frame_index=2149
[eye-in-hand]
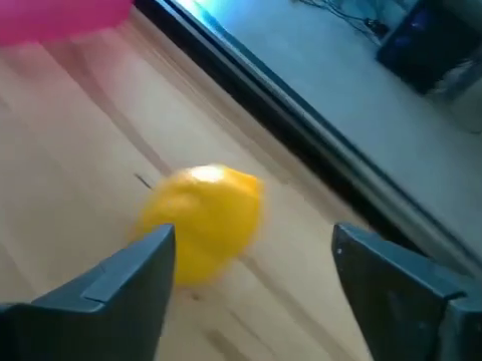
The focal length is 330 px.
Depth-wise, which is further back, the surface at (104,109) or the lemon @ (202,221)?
the surface at (104,109)
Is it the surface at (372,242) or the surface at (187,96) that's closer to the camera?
the surface at (372,242)
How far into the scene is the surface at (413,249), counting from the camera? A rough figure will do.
232 millimeters
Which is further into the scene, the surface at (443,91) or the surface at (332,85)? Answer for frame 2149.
the surface at (443,91)
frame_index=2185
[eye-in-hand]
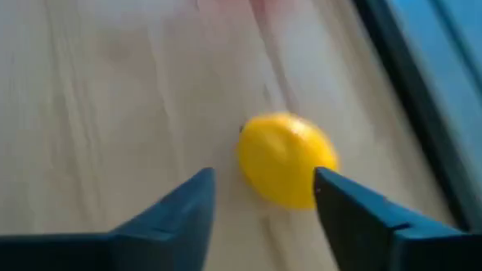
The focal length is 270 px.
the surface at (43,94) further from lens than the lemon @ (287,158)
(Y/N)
Y
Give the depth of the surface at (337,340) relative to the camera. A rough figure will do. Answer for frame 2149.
183 millimeters
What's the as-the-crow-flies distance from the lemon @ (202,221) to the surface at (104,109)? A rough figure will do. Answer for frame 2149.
122 millimeters
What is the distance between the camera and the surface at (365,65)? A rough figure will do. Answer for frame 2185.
225 millimeters
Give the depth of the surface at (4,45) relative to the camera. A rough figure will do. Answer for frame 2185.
185 millimeters
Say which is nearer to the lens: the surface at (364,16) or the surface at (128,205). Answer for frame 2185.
the surface at (128,205)
